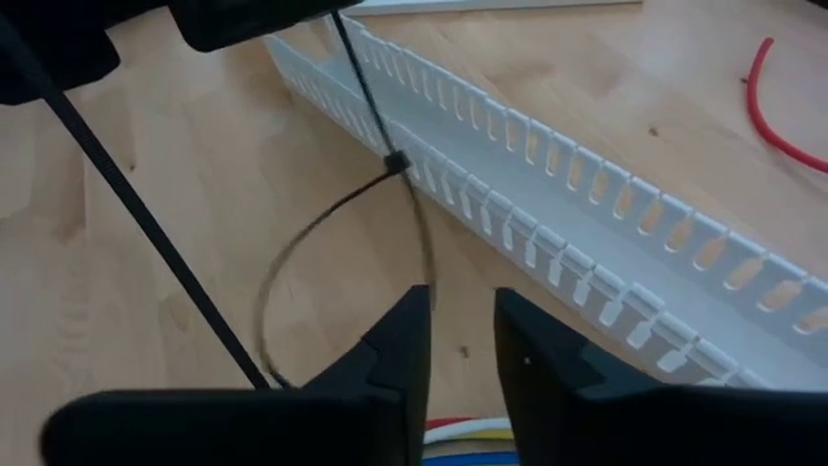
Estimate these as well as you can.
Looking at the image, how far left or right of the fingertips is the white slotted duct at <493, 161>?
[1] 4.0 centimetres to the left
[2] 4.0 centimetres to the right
2
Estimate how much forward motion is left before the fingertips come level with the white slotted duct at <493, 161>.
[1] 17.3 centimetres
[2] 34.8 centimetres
1
